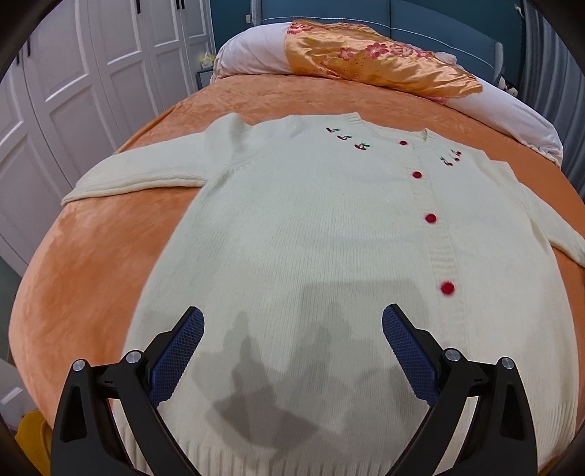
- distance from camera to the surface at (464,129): 42 centimeters
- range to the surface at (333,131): 33 centimeters
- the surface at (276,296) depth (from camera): 16 centimeters
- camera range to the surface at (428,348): 7 centimeters
